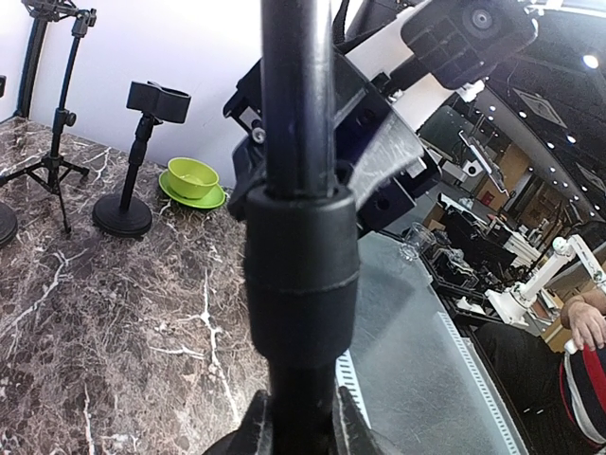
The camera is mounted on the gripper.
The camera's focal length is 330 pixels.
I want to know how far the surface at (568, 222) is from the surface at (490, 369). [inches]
98.2 inches

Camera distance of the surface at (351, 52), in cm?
18.1 centimetres

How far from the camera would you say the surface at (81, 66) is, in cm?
62.3 centimetres

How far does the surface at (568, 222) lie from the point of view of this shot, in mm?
2168 millimetres

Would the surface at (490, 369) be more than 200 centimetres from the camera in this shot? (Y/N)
N

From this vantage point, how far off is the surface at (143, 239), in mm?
497 millimetres

